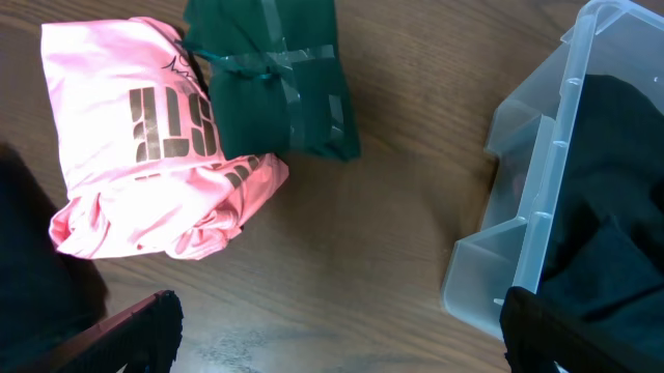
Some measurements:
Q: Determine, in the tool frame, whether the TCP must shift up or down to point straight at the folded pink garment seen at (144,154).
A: Down
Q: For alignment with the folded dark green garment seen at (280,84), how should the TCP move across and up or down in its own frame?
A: 46 mm to the left, 25 mm up
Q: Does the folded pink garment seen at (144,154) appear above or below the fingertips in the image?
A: Above
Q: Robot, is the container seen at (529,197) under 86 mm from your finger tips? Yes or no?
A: No
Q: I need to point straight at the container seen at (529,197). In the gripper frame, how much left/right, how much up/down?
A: 126 mm to the right, 28 mm down
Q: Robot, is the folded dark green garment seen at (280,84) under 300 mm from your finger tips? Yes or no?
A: Yes
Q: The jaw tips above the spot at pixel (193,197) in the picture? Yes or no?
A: No
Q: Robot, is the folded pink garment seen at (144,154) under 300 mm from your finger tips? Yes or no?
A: Yes
